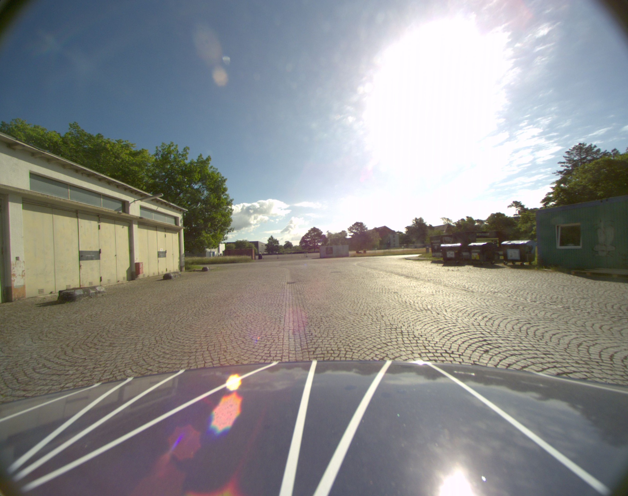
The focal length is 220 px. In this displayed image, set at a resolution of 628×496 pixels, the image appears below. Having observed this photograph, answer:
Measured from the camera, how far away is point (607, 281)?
7.69 metres

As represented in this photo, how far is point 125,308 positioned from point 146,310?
35.5 inches

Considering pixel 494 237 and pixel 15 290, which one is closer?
pixel 15 290

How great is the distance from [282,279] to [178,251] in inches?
458

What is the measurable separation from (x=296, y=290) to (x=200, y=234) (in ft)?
59.5

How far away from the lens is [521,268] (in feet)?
38.9

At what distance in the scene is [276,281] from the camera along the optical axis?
13.0 metres

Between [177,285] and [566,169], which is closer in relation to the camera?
[177,285]

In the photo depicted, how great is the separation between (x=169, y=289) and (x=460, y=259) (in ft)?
59.8

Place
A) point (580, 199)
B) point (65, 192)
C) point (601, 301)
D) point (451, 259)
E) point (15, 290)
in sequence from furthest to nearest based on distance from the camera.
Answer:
point (580, 199)
point (451, 259)
point (65, 192)
point (15, 290)
point (601, 301)

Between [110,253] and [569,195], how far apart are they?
4149 centimetres

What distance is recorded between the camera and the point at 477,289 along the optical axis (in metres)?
7.97

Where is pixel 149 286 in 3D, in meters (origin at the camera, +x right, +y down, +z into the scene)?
(-8.89, 1.92, 11.83)

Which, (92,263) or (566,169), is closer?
(92,263)

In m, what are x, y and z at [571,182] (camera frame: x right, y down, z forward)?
(33.59, -8.91, 28.94)

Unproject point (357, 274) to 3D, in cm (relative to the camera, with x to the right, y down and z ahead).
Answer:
(268, 147, 1384)

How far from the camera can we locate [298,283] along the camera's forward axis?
1172 centimetres

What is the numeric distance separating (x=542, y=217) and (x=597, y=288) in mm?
6018

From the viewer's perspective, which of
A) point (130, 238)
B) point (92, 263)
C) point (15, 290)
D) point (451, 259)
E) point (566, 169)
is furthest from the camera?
point (566, 169)

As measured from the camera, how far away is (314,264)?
25412 millimetres

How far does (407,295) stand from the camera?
7229mm

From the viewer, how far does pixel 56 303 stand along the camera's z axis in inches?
289

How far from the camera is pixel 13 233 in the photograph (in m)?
7.68
